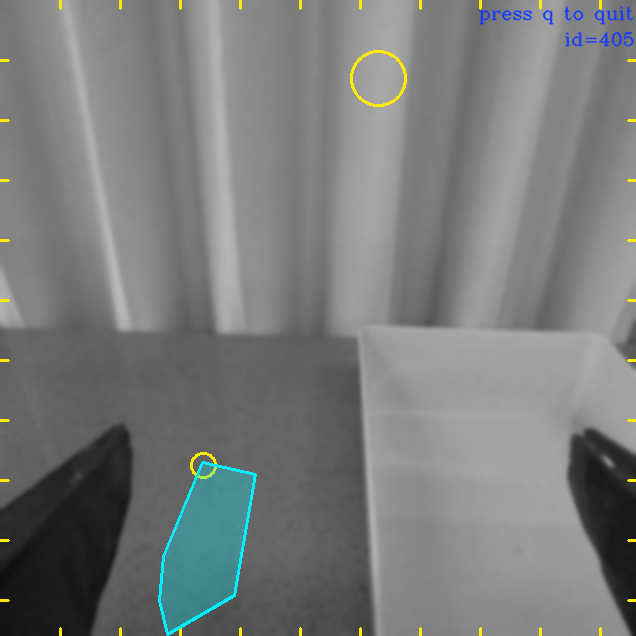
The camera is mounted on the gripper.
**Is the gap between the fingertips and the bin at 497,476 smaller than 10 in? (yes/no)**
No.

